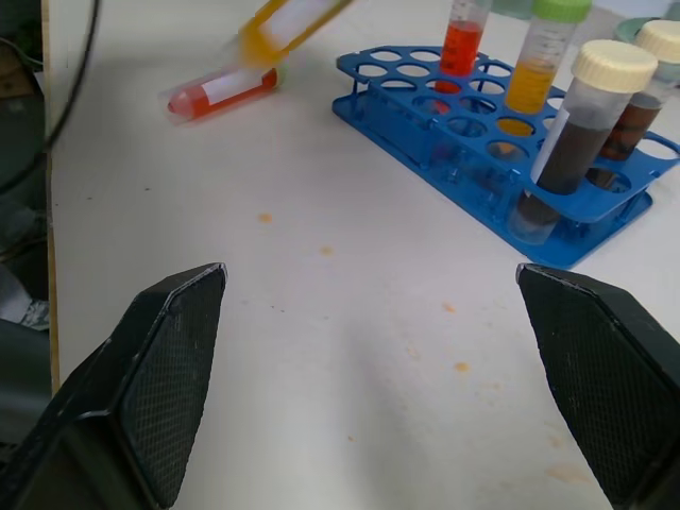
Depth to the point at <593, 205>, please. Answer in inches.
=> 9.0 in.
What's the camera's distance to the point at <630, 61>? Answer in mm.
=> 183 mm.
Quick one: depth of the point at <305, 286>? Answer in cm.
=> 23.2 cm.
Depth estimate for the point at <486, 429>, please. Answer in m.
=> 0.185 m.
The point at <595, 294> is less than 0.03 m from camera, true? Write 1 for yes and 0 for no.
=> 0
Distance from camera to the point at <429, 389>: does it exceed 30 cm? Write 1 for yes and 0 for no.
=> 0
